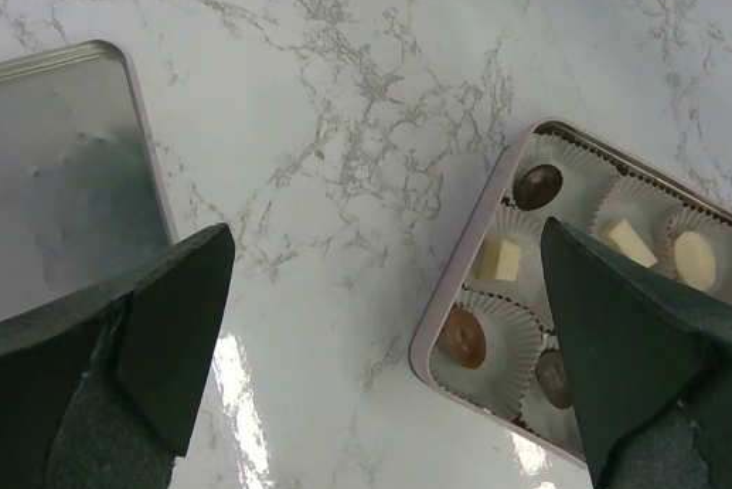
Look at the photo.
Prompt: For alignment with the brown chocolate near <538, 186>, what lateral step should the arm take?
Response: 10.1 centimeters right

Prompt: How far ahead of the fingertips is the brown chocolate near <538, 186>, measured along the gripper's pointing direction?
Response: 14.7 centimeters

